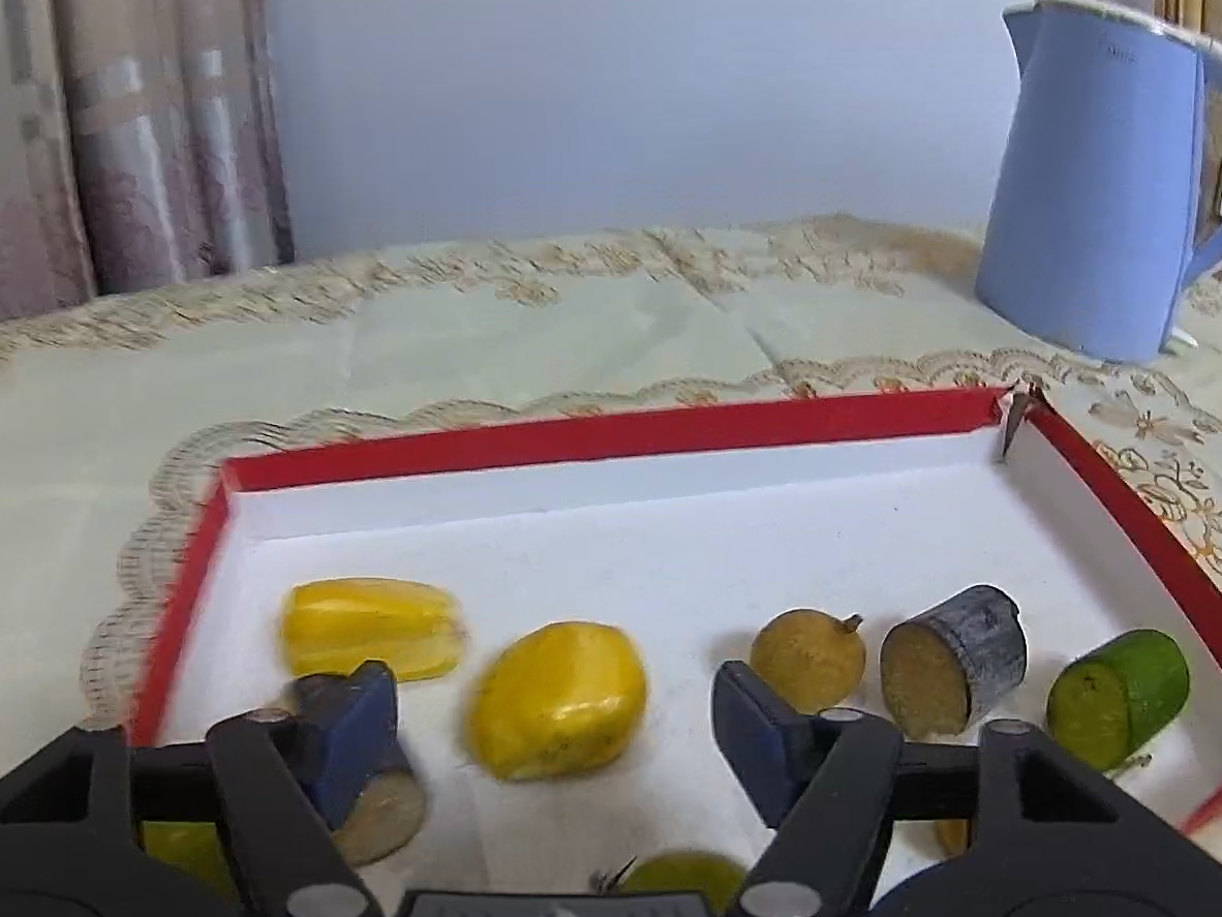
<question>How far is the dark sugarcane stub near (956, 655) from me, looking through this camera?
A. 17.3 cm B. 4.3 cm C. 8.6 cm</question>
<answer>A. 17.3 cm</answer>
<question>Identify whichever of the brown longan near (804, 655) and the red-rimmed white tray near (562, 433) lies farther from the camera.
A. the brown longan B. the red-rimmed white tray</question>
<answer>B. the red-rimmed white tray</answer>
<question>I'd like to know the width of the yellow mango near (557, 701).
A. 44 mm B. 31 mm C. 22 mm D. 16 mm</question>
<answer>A. 44 mm</answer>
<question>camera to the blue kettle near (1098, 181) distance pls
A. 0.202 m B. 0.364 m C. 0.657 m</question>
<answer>B. 0.364 m</answer>
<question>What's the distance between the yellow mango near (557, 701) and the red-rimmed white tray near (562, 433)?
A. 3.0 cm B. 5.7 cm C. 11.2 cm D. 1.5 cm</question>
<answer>C. 11.2 cm</answer>
